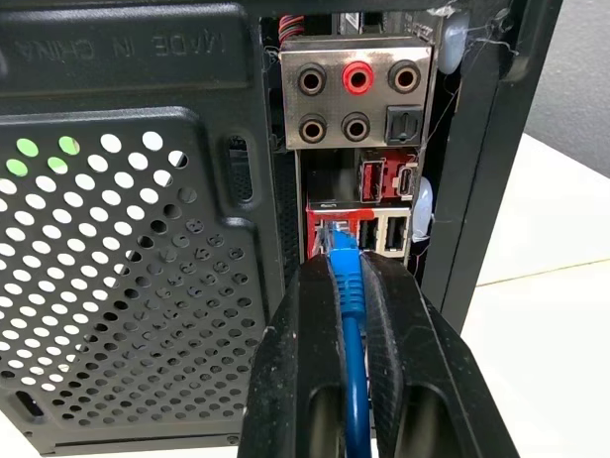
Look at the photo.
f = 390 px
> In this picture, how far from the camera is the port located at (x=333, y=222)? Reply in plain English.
From where the picture was taken, the port located at (x=333, y=222) is about 5.1 in away.
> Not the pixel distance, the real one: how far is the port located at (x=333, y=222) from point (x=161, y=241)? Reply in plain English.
The estimated distance from point (x=161, y=241) to the port located at (x=333, y=222) is 2.2 in.
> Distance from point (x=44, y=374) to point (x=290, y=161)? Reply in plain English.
From point (x=290, y=161) to point (x=44, y=374) it is 5.3 in.
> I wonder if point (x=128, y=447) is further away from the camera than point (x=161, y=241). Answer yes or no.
yes
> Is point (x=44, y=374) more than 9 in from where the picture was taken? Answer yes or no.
no
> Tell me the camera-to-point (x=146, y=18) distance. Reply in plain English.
Seen from the camera, point (x=146, y=18) lies at a depth of 3.5 in.
